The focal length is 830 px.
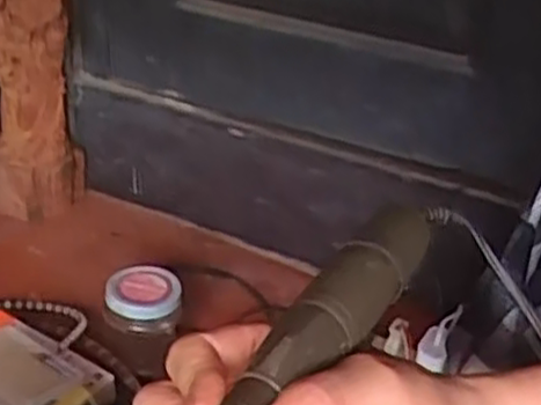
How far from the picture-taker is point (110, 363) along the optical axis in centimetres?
78.9

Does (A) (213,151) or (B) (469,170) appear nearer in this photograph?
(B) (469,170)

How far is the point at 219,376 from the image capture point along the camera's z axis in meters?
0.268

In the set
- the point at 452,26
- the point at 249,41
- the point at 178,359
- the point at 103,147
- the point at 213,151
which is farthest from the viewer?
the point at 103,147

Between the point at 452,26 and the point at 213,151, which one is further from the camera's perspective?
the point at 213,151

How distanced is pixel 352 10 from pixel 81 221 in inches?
18.26

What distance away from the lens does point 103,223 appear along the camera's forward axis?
40.25 inches

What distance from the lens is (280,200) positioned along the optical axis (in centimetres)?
91.9

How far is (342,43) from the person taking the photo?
2.599ft

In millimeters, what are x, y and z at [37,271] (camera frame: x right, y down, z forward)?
(-275, 81, 997)

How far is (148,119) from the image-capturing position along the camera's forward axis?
3.129ft

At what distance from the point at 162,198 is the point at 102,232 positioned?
8.4 cm

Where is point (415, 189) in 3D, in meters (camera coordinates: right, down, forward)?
(0.152, -0.014, 0.861)

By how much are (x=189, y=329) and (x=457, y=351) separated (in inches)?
15.25

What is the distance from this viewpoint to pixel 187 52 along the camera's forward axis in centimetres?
88.8

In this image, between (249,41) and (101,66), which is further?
(101,66)

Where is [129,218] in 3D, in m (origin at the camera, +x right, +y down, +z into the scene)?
(-0.175, 0.019, 1.034)

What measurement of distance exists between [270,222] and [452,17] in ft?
1.040

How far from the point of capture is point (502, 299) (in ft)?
1.650

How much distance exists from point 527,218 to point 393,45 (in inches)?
11.96

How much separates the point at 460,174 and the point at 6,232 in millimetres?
527

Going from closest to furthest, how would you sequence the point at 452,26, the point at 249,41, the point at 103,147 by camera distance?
the point at 452,26 → the point at 249,41 → the point at 103,147

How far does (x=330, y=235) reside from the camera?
3.040 ft
